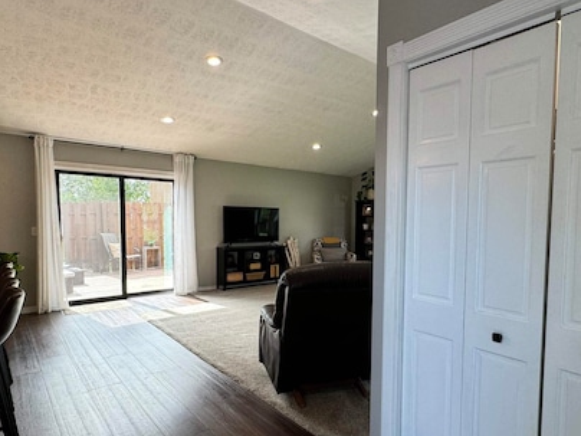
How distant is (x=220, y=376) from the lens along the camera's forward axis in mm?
3169

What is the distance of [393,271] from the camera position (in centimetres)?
169

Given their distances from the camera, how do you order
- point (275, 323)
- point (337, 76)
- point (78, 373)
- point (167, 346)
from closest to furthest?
point (275, 323), point (78, 373), point (167, 346), point (337, 76)

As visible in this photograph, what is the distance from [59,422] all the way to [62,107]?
3928 mm

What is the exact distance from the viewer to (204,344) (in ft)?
13.1

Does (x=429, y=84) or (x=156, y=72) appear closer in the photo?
(x=429, y=84)

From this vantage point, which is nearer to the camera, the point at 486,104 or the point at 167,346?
the point at 486,104

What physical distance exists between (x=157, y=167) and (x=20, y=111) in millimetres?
2065

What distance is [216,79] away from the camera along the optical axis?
15.8ft

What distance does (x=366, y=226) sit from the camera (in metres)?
9.41

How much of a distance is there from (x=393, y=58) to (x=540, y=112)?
75cm

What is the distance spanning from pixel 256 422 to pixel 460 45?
251 cm

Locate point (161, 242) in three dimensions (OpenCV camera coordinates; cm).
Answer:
(-234, 50, 712)

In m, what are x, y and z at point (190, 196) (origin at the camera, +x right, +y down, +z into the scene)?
(-1.77, -0.36, 7.00)

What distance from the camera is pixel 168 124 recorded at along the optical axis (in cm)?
579

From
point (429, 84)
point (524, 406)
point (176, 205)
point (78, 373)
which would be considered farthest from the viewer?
point (176, 205)

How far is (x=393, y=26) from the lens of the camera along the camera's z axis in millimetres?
1764

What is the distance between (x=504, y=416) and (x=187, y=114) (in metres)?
5.35

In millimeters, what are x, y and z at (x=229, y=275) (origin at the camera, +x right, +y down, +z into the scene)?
(-1161, 1203, 7431)

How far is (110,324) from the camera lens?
4980mm

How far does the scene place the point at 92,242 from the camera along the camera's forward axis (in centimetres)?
639

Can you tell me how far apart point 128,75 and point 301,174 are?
481 cm

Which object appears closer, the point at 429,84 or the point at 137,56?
the point at 429,84
